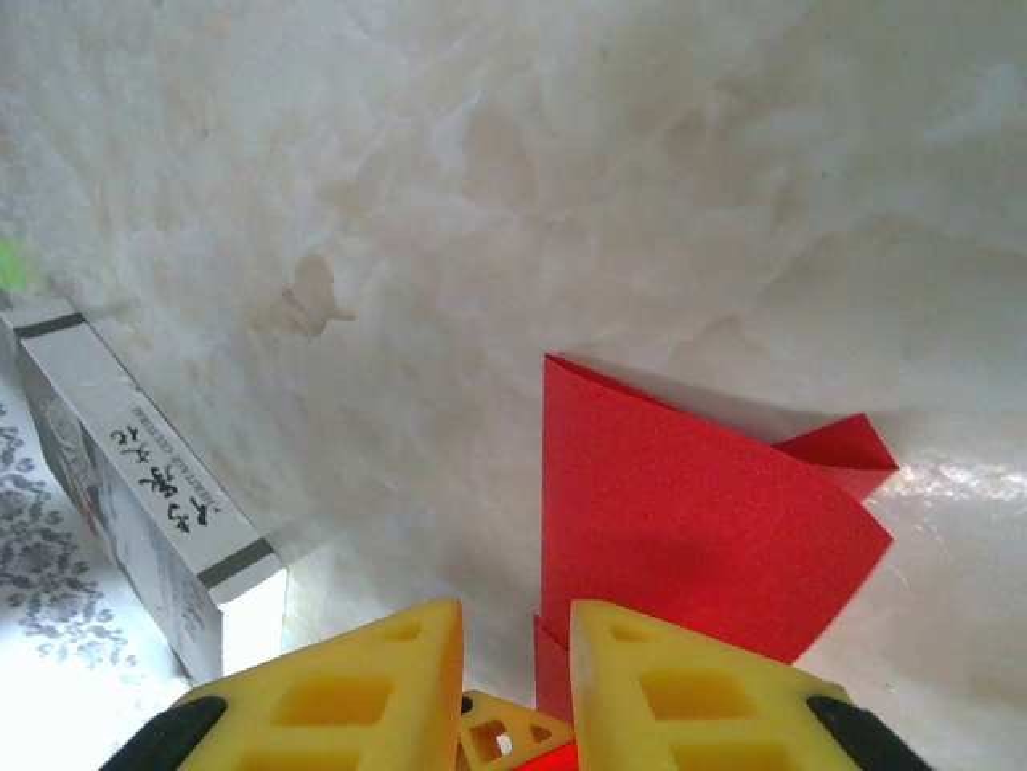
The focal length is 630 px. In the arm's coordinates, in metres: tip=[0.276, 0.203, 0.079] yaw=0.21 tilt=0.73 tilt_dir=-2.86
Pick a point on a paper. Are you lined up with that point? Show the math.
Paper: pixel (690, 514)
Going straight down, the gripper lands at: (721, 441)
Offset right in the picture ≈ -0.004 m
Offset up in the picture ≈ -0.022 m
Picture right, in the arm's axes = (cos(yaw), sin(yaw)) = (cos(0.21), sin(0.21)) = (0.978, 0.208)
Picture up, in the arm's axes = (-sin(yaw), cos(yaw)) = (-0.208, 0.978)
Move = offset right × picture right + offset up × picture up = -0.004 × (0.978, 0.208) + (-0.022) × (-0.208, 0.978) = (0.001, -0.022) m
New position = tip + move = (0.276, 0.203) + (0.001, -0.022) = (0.277, 0.181) m
Length of the move = √(0.001² + (-0.022)²) = 0.022 m
Lined up (within 0.02 m)? 0.022 ≥ 0.02, so no
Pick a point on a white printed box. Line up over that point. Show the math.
White printed box: pixel (143, 482)
Going straight down, the gripper lands at: (721, 441)
Offset right in the picture ≈ -0.315 m
Offset up in the picture ≈ -0.145 m
Picture right, in the arm's axes = (cos(yaw), sin(yaw)) = (cos(0.21), sin(0.21)) = (0.978, 0.208)
Picture up, in the arm's axes = (-sin(yaw), cos(yaw)) = (-0.208, 0.978)
Move = offset right × picture right + offset up × picture up = -0.315 × (0.978, 0.208) + (-0.145) × (-0.208, 0.978) = (-0.278, -0.207) m
New position = tip + move = (0.276, 0.203) + (-0.278, -0.207) = (-0.002, -0.004) m
Length of the move = √((-0.278)² + (-0.207)²) = 0.347 m
Lined up already (within 0.02 m)? 0.347 ≥ 0.02, so no
